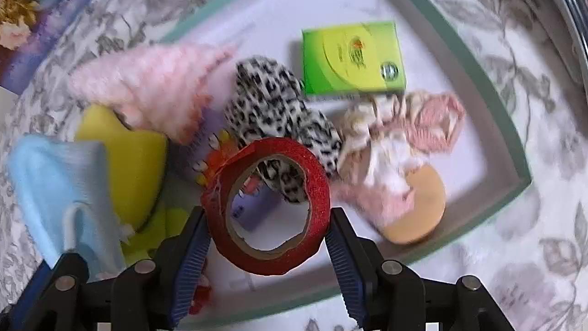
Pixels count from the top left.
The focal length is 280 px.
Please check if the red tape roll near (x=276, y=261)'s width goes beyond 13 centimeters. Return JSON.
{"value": false}
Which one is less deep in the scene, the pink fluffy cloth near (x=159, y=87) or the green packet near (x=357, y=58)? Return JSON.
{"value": "green packet"}
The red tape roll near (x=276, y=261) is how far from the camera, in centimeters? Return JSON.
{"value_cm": 10.6}
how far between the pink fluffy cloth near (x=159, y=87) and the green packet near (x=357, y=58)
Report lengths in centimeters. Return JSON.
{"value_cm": 14.4}
